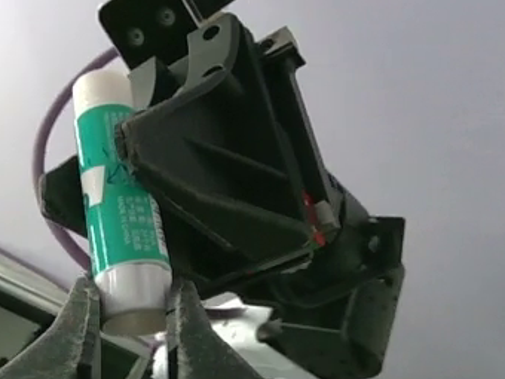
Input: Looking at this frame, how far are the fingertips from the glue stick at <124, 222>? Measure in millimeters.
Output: 19mm
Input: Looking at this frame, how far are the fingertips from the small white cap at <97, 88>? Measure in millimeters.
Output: 60mm
